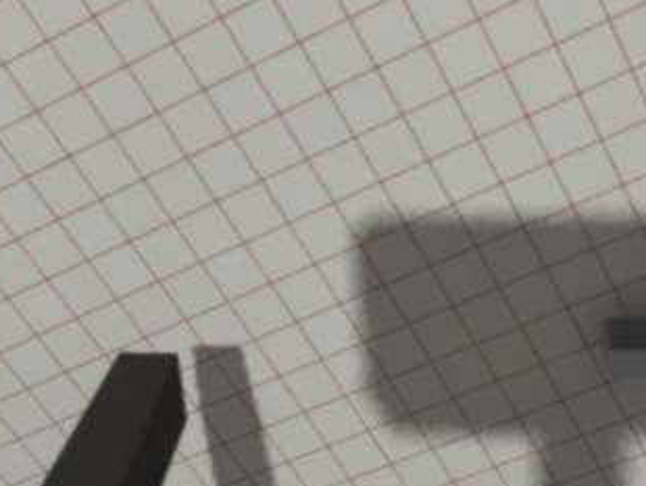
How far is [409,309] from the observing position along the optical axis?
6.06 inches

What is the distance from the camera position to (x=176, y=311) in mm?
161

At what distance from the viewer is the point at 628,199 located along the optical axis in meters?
0.138

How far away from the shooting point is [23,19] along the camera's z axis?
5.50 inches

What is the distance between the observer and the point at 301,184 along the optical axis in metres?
0.146

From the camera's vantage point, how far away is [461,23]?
0.129m

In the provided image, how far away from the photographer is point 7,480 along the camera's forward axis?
18.5 cm

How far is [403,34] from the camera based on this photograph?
0.132 m

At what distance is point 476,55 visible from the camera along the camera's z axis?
0.131m
